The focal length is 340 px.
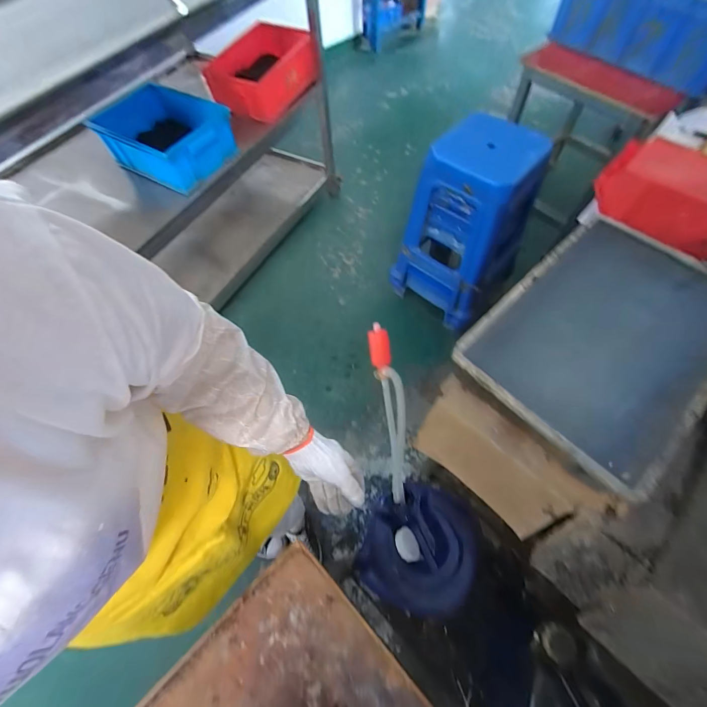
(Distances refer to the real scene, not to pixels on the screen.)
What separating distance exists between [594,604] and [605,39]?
1.63 meters

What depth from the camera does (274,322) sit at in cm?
159.6

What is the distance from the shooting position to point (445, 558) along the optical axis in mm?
825

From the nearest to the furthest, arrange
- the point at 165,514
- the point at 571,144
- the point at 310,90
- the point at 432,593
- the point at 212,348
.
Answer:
the point at 212,348 → the point at 165,514 → the point at 432,593 → the point at 310,90 → the point at 571,144

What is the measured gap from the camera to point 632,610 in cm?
44.6

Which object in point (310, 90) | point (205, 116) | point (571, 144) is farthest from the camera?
point (571, 144)

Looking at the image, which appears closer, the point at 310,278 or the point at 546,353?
the point at 546,353

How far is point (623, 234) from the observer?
612 mm

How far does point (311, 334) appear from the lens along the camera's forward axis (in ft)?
5.16

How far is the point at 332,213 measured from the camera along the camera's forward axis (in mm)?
1887

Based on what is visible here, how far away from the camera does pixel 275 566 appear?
46.3 cm

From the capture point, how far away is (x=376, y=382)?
4.650 ft

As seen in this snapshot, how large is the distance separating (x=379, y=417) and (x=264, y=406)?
96.3cm

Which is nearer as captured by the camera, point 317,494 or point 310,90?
point 317,494

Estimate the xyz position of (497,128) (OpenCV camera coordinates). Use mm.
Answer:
(451, -707, 1068)

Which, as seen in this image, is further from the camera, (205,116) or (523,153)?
(205,116)

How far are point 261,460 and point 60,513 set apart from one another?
394mm

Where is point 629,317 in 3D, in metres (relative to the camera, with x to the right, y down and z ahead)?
(0.443, -0.059, 0.546)

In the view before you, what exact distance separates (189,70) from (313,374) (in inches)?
60.74

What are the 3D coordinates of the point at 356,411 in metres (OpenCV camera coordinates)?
(0.013, 0.235, 1.378)

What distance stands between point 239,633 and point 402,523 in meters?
0.53

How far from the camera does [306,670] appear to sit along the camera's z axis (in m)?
0.41

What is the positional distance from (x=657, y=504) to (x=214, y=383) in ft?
2.00
